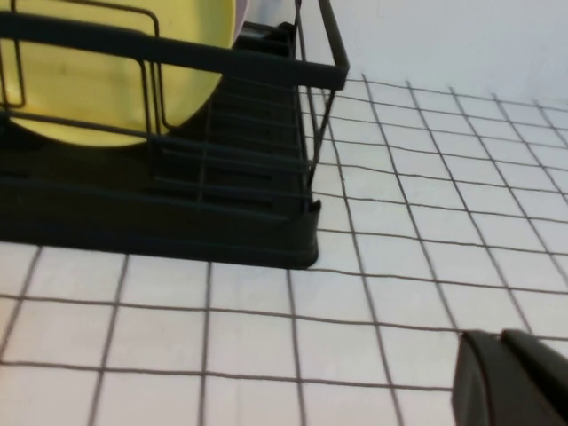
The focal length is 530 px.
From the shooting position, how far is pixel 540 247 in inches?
16.87

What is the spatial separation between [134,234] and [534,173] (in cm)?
37.4

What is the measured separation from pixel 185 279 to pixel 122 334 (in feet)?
0.175

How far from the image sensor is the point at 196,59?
267 millimetres

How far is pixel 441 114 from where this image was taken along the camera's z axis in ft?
1.820

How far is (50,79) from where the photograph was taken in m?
0.368

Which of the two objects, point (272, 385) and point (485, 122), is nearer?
point (272, 385)

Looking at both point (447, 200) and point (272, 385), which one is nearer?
point (272, 385)

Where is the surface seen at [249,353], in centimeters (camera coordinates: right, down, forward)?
(-1.6, 7.8, 31.2)

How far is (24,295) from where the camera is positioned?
0.314 m

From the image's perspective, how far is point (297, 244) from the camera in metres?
0.361

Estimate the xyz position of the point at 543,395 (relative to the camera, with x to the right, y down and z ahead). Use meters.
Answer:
(0.043, 0.028, 0.086)

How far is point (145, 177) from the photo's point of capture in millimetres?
374

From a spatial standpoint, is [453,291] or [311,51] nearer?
[453,291]

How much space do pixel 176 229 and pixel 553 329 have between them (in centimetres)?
26.3

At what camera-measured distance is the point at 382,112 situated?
21.16 inches

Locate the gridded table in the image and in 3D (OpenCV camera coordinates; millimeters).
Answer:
(267,337), at (-6, 71, 322)

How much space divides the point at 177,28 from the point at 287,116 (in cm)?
13.8
